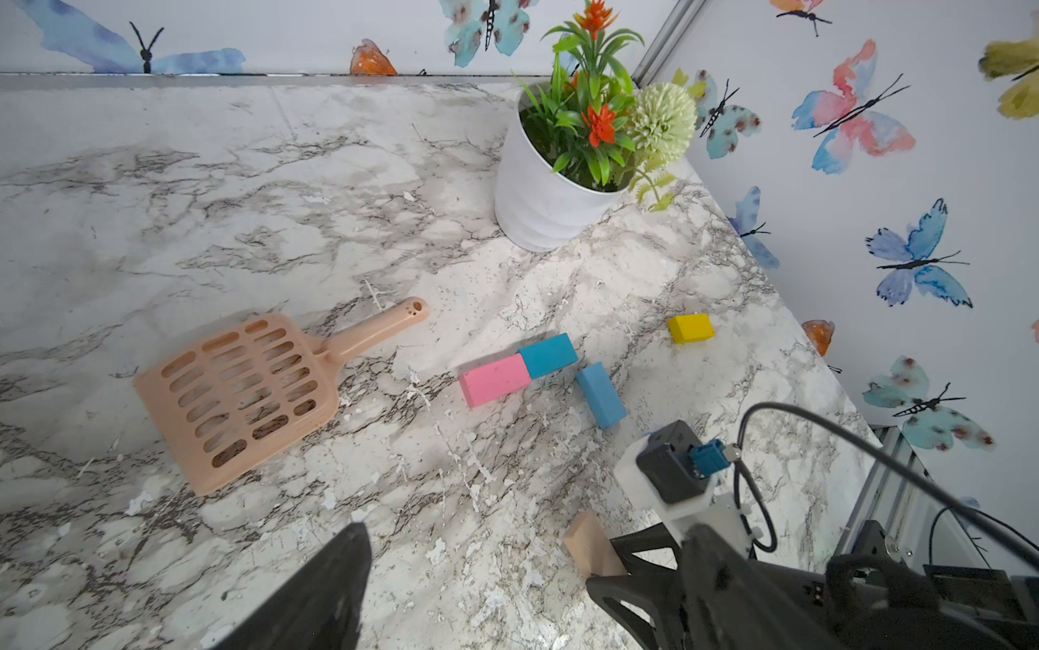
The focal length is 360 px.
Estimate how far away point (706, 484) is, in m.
0.193
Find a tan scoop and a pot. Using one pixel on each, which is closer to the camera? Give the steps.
Tan scoop: pixel (247, 391), depth ≈ 24.1 cm
Pot: pixel (546, 208), depth ≈ 34.0 cm
Depths: 24.1 < 34.0
Closer to the camera: tan scoop
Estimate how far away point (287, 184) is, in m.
0.330
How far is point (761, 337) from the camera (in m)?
0.540
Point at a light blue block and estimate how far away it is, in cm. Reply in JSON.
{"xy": [593, 377], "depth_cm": 36.9}
